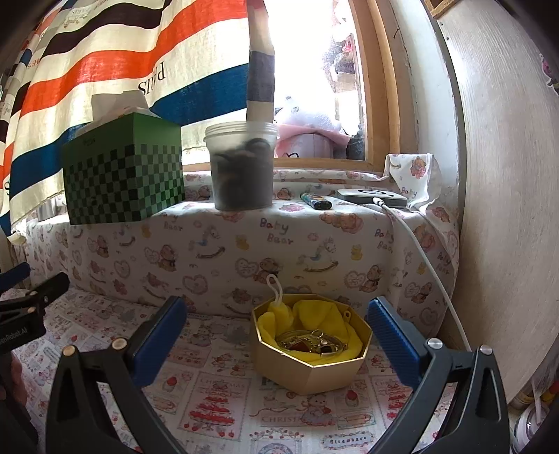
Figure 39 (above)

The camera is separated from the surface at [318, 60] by 350 millimetres.
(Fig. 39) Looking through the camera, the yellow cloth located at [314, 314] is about 230 millimetres away.
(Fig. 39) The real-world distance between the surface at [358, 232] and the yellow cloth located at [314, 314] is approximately 106 millimetres.
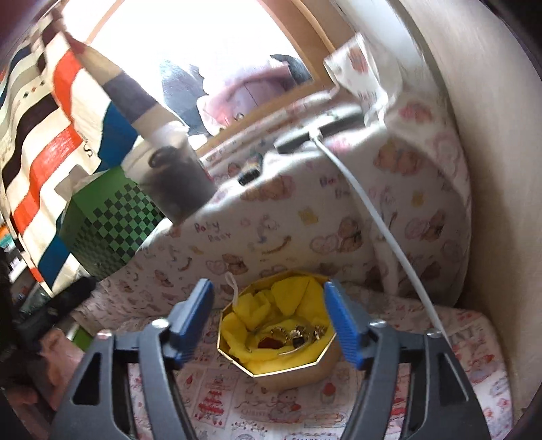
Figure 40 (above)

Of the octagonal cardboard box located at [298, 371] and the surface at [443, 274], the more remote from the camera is the surface at [443, 274].
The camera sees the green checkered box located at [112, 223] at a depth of 242 millimetres.
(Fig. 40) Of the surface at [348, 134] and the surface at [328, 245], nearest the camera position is the surface at [348, 134].
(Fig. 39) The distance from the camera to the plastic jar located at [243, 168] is 236 millimetres.
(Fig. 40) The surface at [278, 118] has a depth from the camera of 243 millimetres.
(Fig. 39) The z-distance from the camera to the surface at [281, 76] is 372 millimetres.
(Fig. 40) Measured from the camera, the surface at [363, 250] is 194 millimetres away.
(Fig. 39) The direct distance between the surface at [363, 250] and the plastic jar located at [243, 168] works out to 169 millimetres.
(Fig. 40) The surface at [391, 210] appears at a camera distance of 160 millimetres.
